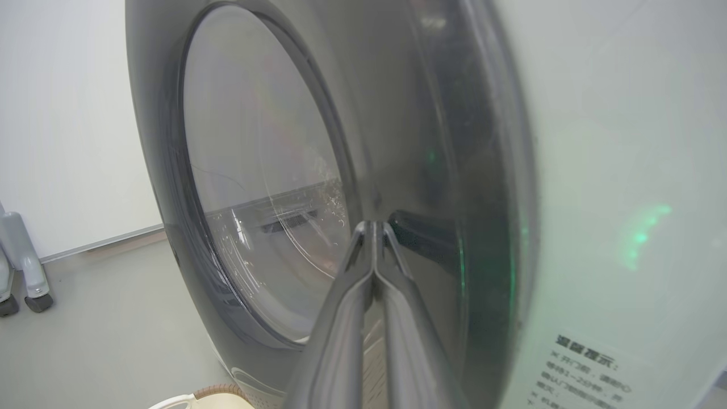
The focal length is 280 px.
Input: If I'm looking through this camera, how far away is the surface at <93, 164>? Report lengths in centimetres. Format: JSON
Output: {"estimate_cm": 83.2}
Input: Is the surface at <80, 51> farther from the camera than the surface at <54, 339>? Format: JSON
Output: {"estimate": true}
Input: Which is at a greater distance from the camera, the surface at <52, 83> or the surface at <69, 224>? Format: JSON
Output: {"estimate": "surface at <69, 224>"}
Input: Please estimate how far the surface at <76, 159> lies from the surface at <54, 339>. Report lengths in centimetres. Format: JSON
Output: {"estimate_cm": 51.7}
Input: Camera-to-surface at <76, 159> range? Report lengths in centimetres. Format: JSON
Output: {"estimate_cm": 80.7}
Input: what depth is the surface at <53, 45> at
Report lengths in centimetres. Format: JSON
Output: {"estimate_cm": 70.3}
